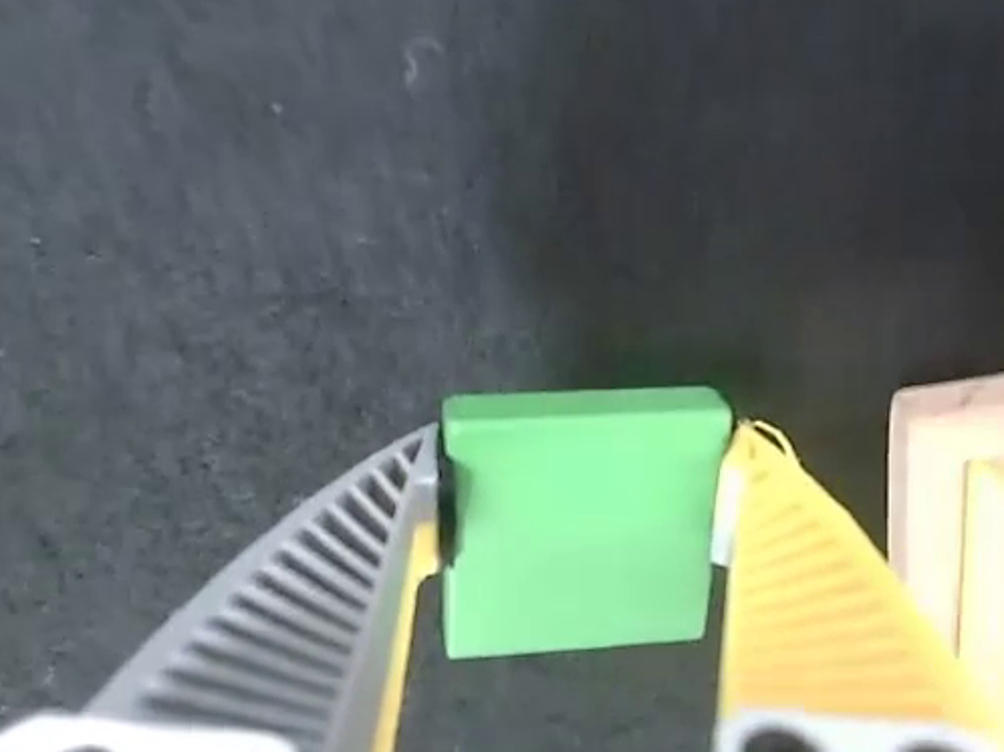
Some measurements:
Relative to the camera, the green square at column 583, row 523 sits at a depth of 5.0 in.
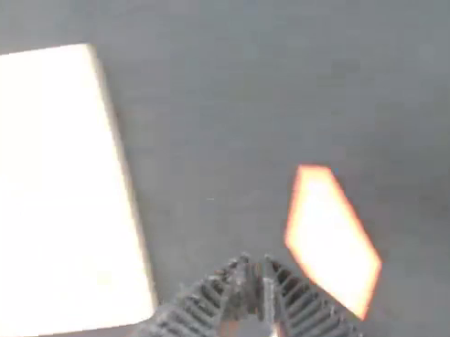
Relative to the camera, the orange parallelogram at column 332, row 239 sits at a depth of 7.5 in.
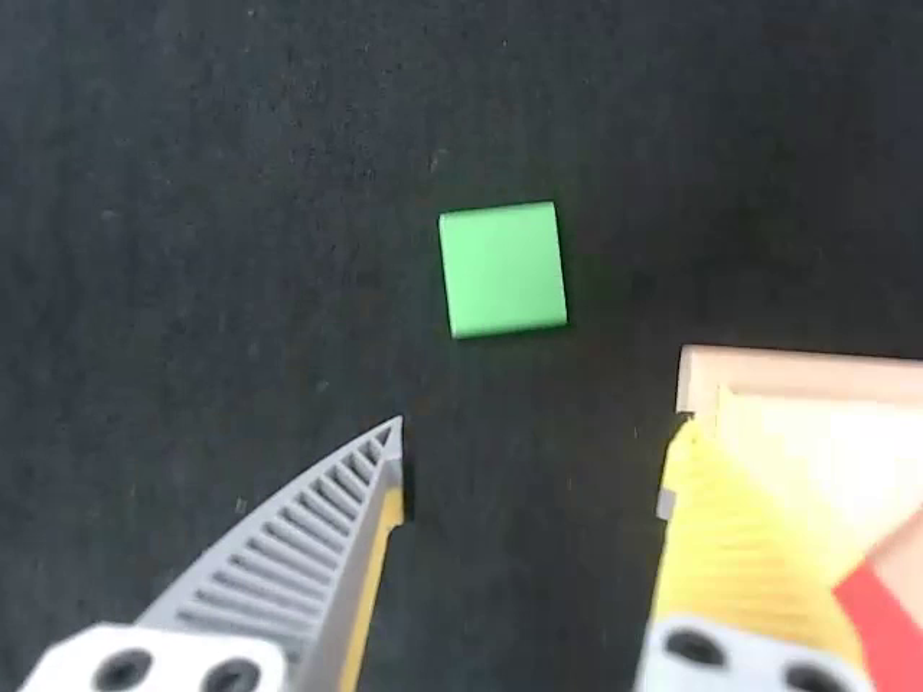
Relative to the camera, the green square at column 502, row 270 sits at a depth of 7.6 in.
